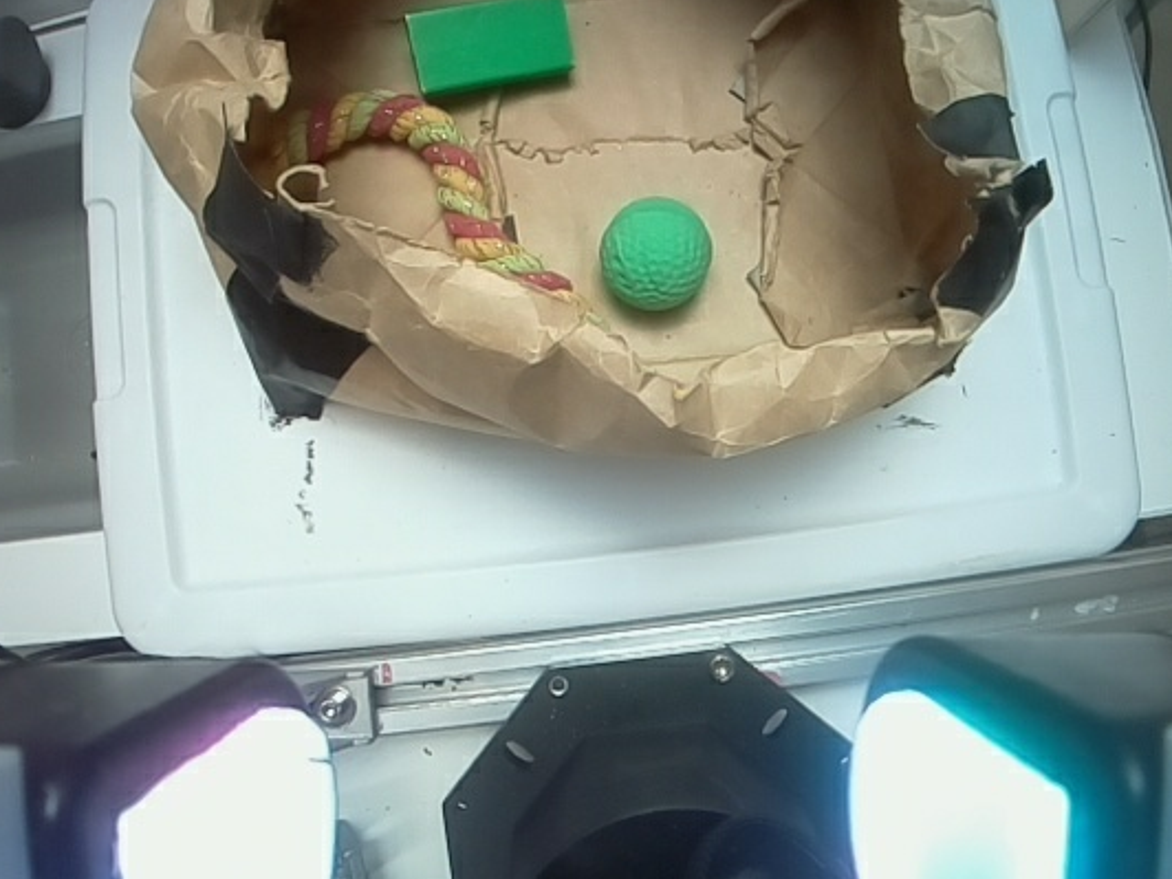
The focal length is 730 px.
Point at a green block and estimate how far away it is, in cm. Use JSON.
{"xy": [487, 42], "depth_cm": 27.9}
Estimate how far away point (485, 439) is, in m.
0.287
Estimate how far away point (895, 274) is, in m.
0.284
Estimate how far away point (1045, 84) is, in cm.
29.1
